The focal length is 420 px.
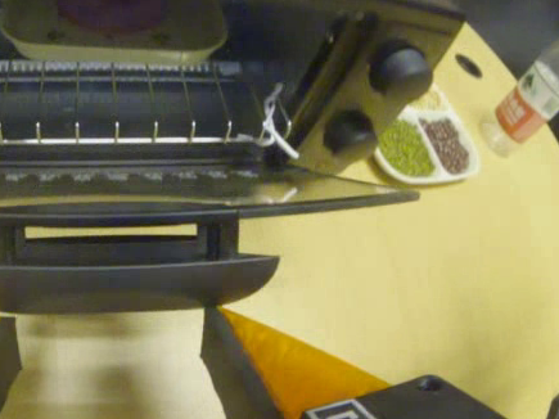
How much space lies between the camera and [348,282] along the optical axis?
0.305 meters

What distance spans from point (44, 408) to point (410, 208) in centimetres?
32.7

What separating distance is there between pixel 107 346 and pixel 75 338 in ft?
0.065

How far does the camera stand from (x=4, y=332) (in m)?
0.116

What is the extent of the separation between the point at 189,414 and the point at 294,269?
0.424 ft

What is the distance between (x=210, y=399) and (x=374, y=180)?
0.240 metres

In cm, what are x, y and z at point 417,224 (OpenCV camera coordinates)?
(12.7, 1.9, 35.9)

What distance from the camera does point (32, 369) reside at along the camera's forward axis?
0.638 feet

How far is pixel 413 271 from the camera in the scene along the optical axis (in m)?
0.333

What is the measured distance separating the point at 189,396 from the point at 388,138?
0.997 feet

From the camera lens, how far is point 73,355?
208 mm

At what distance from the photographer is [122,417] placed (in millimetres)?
203

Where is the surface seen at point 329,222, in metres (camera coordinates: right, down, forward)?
(0.040, 0.013, 0.323)

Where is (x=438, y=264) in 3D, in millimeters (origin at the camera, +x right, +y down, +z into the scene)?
(148, 58, 349)

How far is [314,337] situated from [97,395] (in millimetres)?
143

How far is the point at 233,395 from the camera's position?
0.389 feet

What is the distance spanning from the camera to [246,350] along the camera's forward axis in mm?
129

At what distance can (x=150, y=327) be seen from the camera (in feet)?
0.766
